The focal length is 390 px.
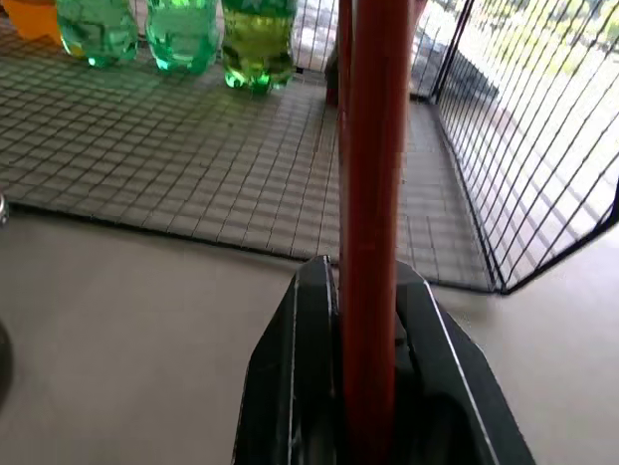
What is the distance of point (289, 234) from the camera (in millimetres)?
217

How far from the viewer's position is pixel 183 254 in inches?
7.61

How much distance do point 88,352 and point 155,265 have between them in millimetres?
50

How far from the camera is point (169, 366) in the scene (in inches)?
5.82

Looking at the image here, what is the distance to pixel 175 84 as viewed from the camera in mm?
339

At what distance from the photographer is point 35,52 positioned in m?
0.330

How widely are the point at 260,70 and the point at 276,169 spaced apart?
0.098m

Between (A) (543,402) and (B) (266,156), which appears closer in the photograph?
(A) (543,402)

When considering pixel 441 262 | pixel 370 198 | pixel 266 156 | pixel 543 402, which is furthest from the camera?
pixel 266 156

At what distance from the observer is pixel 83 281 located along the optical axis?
171 mm

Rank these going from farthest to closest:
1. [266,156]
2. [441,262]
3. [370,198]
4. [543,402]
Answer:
[266,156] → [441,262] → [543,402] → [370,198]

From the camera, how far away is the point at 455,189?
29.3 centimetres

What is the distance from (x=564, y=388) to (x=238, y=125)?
26.4 centimetres

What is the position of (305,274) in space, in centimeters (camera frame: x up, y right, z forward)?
(-0.9, -0.1, 8.2)

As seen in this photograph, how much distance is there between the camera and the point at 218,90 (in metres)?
0.348

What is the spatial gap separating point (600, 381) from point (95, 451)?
20.9 centimetres

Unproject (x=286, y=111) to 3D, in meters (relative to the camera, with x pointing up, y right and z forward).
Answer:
(0.107, -0.020, 0.345)

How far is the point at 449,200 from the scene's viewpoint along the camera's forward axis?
27.9cm

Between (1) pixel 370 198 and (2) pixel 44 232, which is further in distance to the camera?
(2) pixel 44 232

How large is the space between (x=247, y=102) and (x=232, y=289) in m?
0.214

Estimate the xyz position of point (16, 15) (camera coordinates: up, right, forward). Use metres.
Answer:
(0.176, -0.237, 0.312)

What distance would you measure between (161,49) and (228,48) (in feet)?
0.182

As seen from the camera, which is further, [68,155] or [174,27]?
[174,27]
